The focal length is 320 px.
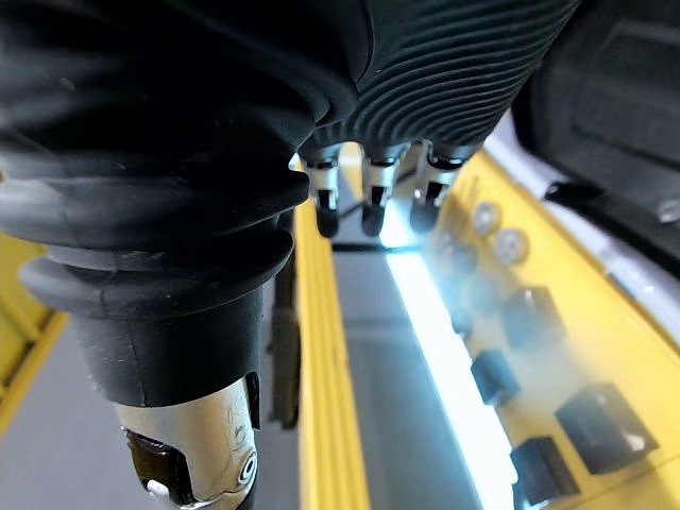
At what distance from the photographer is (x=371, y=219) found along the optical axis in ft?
0.625

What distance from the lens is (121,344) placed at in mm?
62

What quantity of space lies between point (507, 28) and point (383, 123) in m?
0.036

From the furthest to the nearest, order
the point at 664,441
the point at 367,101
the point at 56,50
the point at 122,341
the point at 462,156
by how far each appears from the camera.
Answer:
the point at 664,441, the point at 462,156, the point at 367,101, the point at 122,341, the point at 56,50

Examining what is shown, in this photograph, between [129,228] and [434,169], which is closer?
[129,228]

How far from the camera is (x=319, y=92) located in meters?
0.063

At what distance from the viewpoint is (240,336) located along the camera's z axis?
7.2 cm

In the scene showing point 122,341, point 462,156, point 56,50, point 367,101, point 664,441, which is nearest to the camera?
point 56,50

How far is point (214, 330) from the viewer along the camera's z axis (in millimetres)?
67

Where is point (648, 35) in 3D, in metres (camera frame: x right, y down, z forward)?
(0.194, -0.144, 0.189)

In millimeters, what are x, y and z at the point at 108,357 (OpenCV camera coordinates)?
(-43, 17, 63)

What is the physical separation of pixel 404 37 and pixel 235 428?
0.099 meters

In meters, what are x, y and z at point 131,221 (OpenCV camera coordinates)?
(-0.031, -0.008, 0.049)

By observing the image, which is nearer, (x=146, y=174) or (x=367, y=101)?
(x=146, y=174)

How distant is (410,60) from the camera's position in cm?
7.4

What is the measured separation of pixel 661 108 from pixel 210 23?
10.54 inches

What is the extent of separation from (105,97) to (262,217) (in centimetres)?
2.9

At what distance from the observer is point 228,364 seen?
7.3cm

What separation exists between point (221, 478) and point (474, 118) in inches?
4.80

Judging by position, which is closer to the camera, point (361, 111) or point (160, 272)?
point (160, 272)

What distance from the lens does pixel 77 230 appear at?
0.049m

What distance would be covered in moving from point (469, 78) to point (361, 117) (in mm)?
29

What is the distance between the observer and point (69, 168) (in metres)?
0.048
